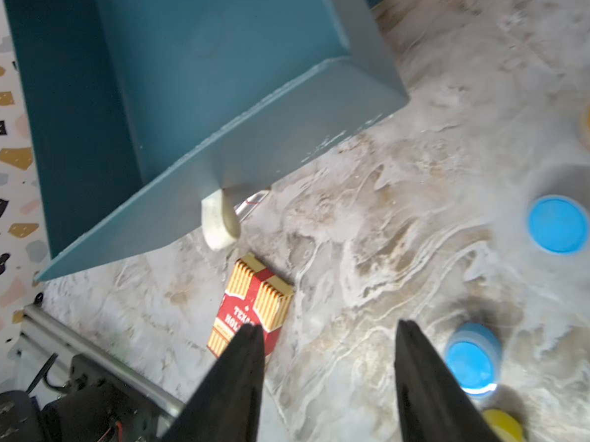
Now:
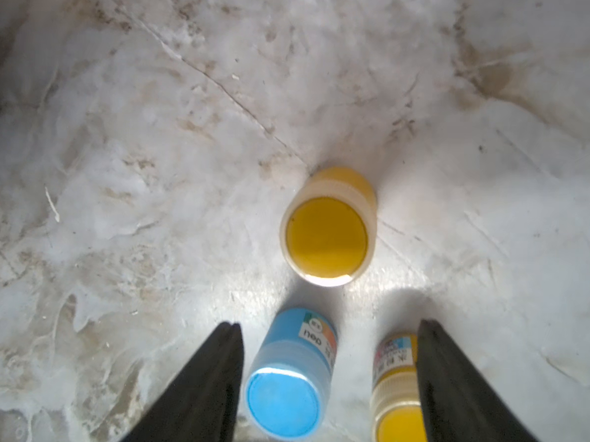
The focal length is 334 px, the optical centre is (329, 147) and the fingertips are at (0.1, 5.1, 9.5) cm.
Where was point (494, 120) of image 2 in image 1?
out of view
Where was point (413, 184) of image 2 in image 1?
out of view
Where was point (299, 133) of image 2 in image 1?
[584, 78]
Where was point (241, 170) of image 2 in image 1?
[533, 98]
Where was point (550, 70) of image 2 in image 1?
out of view
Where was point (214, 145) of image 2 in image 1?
[517, 81]
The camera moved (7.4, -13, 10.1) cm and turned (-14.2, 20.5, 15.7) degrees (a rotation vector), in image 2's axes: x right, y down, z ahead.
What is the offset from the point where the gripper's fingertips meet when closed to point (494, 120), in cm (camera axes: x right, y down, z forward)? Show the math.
Same point in image 1: out of view, so can't triangulate
Estimated depth ≈ 13.0 cm
Right of the camera = (x − centre x) × depth ÷ focal length = (494 − 329) × 13.0 ÷ 334 = 6.4 cm
Down from the camera = (y − centre y) × depth ÷ focal length = (120 − 147) × 13.0 ÷ 334 = -1.1 cm
Offset = (right, down, depth) − fingertips = (6.4, -1.1, 13.0) − (0.1, 5.1, 9.5) = (6.3, -6.2, 3.5) cm
Would the fingertips close on that exact spot? no
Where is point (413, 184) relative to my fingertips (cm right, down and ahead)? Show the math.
Same point in image 1: out of view, so can't triangulate
Estimated depth ≈ 14.0 cm
Right of the camera ≈ 3.5 cm
Down from the camera ≈ 1.4 cm
Offset = (right, down, depth) − fingertips = (3.5, 1.4, 14.0) − (0.1, 5.1, 9.5) = (3.4, -3.7, 4.5) cm
Would the fingertips close on that exact spot? no
